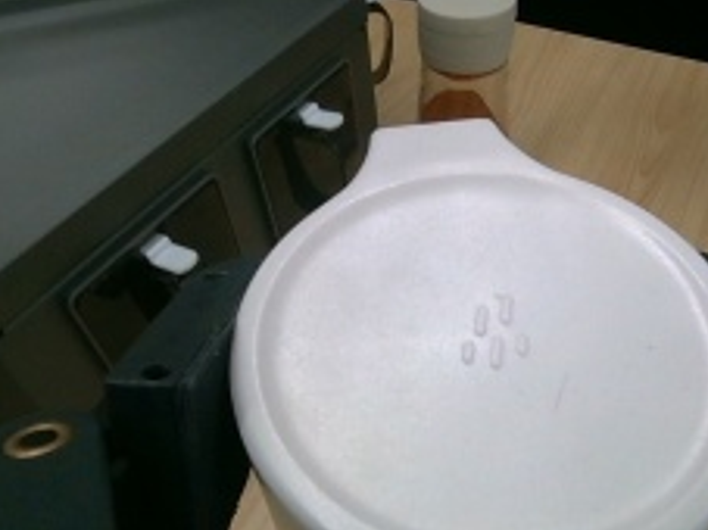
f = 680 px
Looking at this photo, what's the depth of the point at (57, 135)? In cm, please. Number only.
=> 34.5
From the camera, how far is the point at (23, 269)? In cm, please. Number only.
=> 26.1
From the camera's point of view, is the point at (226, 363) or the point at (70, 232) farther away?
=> point at (70, 232)
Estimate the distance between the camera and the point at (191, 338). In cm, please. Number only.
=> 7.9
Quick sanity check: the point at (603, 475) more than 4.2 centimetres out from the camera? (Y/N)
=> Y.
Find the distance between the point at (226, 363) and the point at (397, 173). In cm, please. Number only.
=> 3.6
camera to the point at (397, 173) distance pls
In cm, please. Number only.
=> 9.5
